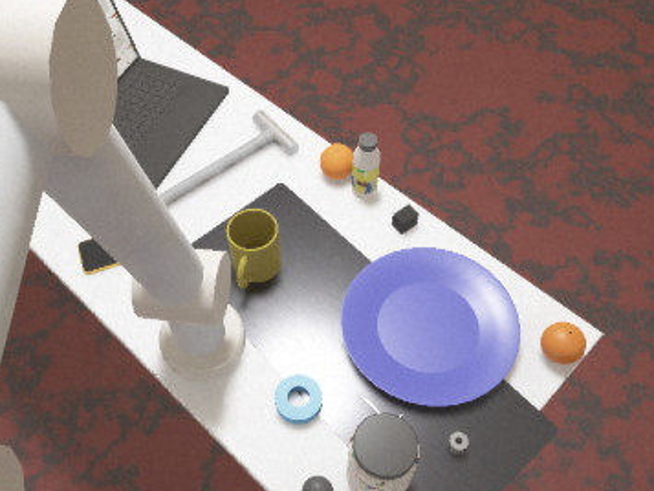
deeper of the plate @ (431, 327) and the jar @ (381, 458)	the plate
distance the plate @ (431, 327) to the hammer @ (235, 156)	461 mm
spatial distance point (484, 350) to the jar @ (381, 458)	296 mm
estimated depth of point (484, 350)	992 mm
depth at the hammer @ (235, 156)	1187 mm
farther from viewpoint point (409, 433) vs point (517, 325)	point (517, 325)
